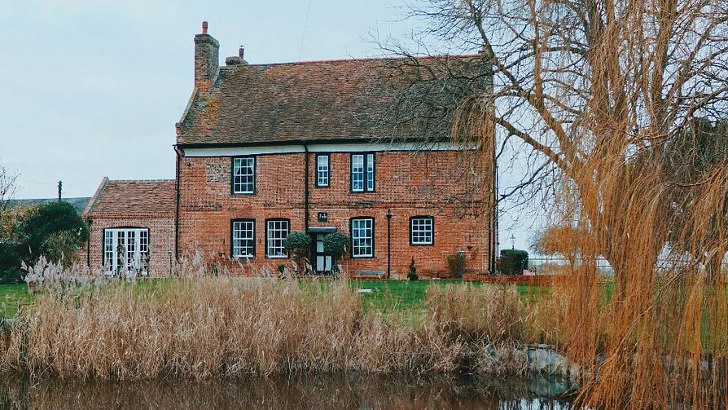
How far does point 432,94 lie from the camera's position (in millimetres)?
13112

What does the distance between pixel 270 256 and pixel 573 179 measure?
1867 centimetres

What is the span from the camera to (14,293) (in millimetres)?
16106

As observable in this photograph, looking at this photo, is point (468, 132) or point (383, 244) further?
point (383, 244)

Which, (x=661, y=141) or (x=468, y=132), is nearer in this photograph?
(x=661, y=141)

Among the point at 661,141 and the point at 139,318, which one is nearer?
the point at 661,141

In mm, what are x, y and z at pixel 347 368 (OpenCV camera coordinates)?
(-240, 2351, 10783)

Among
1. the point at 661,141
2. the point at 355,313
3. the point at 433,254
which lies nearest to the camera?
the point at 661,141

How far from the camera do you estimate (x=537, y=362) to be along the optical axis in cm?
1078

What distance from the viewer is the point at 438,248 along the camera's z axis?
23.5m

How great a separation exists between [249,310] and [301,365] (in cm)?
112

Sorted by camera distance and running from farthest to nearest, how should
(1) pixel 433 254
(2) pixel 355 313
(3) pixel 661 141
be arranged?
(1) pixel 433 254, (2) pixel 355 313, (3) pixel 661 141

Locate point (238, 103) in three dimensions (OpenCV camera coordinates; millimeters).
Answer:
(-4377, -3540, 26183)

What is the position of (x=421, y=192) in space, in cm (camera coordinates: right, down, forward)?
(180, -38, 2358)

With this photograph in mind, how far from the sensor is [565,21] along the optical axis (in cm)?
817

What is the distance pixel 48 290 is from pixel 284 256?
13.3m

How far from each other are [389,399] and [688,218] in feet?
16.9

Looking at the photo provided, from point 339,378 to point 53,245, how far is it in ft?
40.2

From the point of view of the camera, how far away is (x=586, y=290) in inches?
273

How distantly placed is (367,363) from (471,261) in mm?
12917

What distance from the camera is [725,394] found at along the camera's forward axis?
5.98m

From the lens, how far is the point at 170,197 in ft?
95.4

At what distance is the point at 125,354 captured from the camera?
33.9 ft
